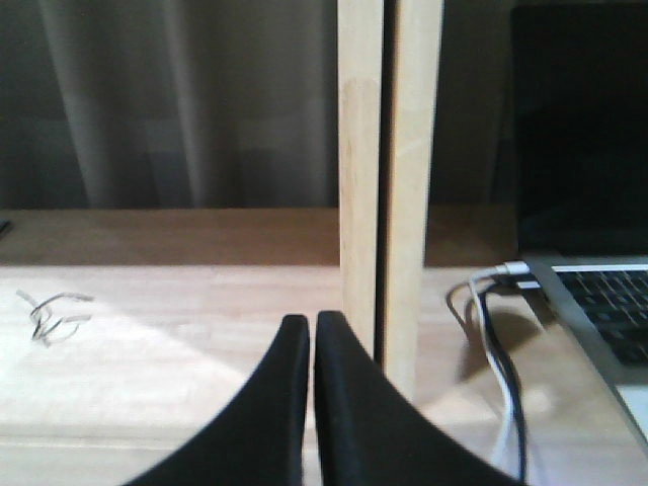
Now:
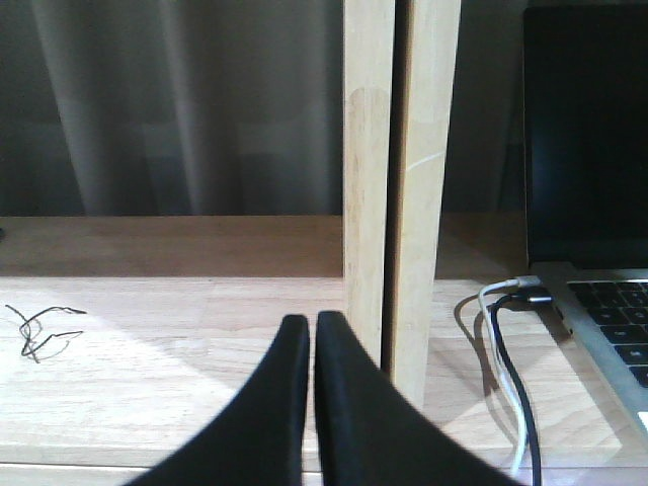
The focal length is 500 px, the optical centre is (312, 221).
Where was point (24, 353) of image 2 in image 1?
[35, 338]
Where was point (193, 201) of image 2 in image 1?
[195, 195]
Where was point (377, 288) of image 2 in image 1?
[369, 267]
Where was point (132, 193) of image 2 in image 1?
[135, 188]
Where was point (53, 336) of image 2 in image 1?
[62, 322]
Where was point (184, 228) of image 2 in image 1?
[186, 221]
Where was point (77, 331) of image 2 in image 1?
[85, 317]
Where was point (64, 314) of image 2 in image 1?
[72, 301]
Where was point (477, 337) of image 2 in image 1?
[467, 321]
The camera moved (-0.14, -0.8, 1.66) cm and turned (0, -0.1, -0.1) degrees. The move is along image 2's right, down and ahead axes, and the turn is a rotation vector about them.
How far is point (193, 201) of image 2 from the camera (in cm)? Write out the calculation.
In image 1: (195, 195)
Lens distortion: small
Corrected for the turn = (195, 195) rotated by (0, 0.1, 0.1) degrees = (196, 195)
Shift in y = 195 - 201 = -6 px, too small to triangulate
Depth by eye: about 63.7 cm
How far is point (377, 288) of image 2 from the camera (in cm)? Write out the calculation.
In image 1: (369, 267)
Lens distortion: small
Corrected for the turn = (369, 267) rotated by (0, 0.1, 0.1) degrees = (370, 267)
Shift in y = 267 - 288 = -21 px
Pixels from centre = 267 - 221 = 46 px
Depth = (focal length * move down - pixels from centre * move ahead) / shift = (500 * (-0.8) - 46 * 1.66) / (-21) = (-400 - 76.36) / (-21) = -476.36 / (-21) = 22.7 cm
